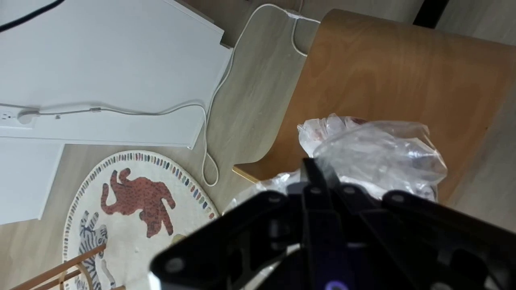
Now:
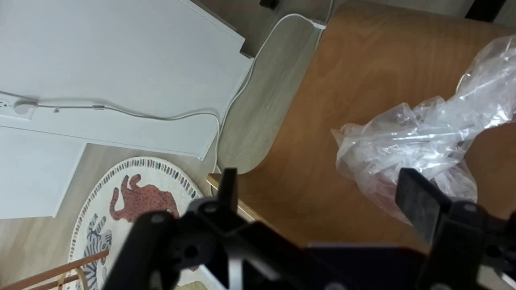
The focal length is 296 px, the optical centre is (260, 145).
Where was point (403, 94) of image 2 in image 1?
[381, 90]
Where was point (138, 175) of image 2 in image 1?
[127, 169]
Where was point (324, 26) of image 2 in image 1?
[298, 16]
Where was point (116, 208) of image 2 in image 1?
[108, 203]
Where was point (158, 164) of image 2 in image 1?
[147, 157]
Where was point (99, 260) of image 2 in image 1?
[97, 254]
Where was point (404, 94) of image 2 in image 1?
[382, 90]
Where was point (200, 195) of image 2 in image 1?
[194, 181]
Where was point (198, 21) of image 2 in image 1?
[181, 18]
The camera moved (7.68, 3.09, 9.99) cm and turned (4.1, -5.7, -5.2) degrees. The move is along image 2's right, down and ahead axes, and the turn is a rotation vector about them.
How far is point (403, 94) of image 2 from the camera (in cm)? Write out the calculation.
Same point in image 1: (381, 90)
Lens distortion: small
Without the rotation = (381, 90) rotated by (-4.1, 5.7, 5.2) degrees = (419, 122)
Disparity in y = 122 − 94 = 28 px
Pixels from centre = 122 − 145 = -23 px
Depth = (focal length × move down − pixels from centre × move ahead) ÷ disparity = (296 × 3.09 − (-23) × 9.99) ÷ 28 = (914.64 − (-229.77)) ÷ 28 = 1144.41 ÷ 28 = 40.9 cm
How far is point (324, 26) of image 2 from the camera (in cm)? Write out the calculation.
Same point in image 1: (298, 16)
Lens distortion: small
Without the rotation = (298, 16) rotated by (-4.1, 5.7, 5.2) degrees = (337, 43)
Disparity in y = 43 − 26 = 17 px
Pixels from centre = 43 − 145 = -102 px
Depth = (focal length × move down − pixels from centre × move ahead) ÷ disparity = (296 × 3.09 − (-102) × 9.99) ÷ 17 = (914.64 − (-1018.98)) ÷ 17 = 1933.62 ÷ 17 = 113.7 cm
